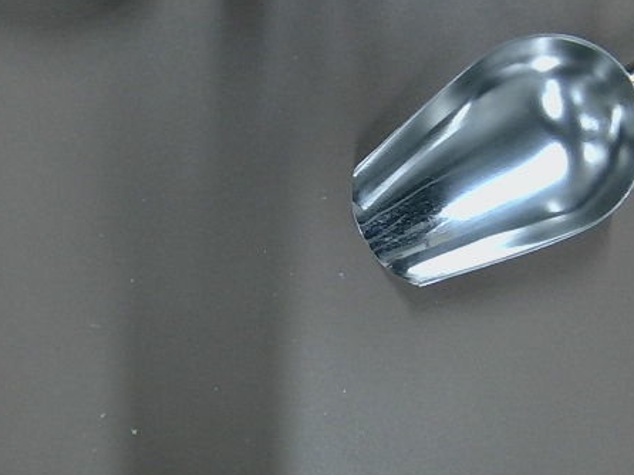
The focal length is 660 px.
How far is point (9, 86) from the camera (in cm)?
36.1
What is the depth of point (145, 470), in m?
0.364
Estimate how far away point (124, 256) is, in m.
0.361
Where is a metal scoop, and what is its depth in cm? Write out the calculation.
Pixel: (503, 161)
Edges: (557, 34), (617, 206)
Size in the image = sqrt((617 - 557)**2 + (206 - 34)**2) = 182 px
Physical size ~ 8.8 cm
Distance from the camera = focal length * physical size / size in the image = 660 * 8.8 / 182 = 31.9 cm
